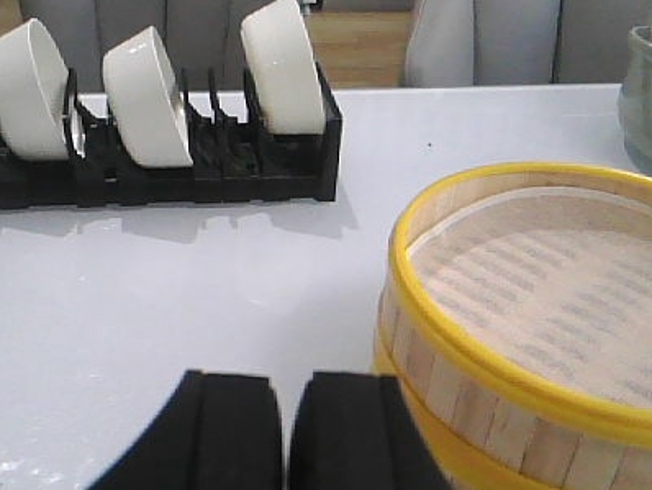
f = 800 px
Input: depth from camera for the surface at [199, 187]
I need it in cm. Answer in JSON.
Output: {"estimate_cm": 66.8}
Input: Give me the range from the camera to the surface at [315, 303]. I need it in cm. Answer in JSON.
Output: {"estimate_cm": 57.8}
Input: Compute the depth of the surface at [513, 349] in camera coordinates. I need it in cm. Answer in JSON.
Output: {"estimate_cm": 41.1}
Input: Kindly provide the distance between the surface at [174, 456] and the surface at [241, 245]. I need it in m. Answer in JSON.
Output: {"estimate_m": 0.544}
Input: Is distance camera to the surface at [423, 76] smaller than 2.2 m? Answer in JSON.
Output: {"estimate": true}
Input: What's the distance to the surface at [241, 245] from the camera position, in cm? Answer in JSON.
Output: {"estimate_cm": 63.1}
